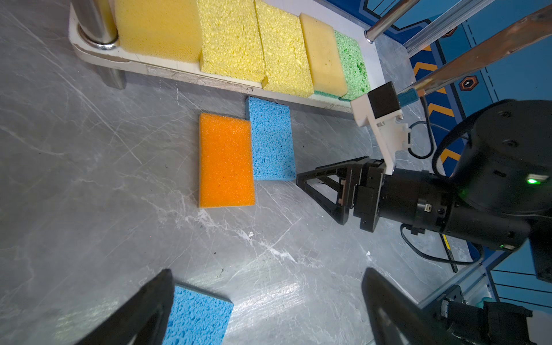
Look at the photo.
In a mirrored copy of the camera image, which side of the orange sponge at pixel (x=227, y=187) would the smooth yellow sponge at pixel (x=320, y=44) appear on: left or right?
left
If the smooth yellow sponge at pixel (x=320, y=44) tows the orange sponge at pixel (x=227, y=187) behind it, which way is the pair heading in the image, right or left?
right
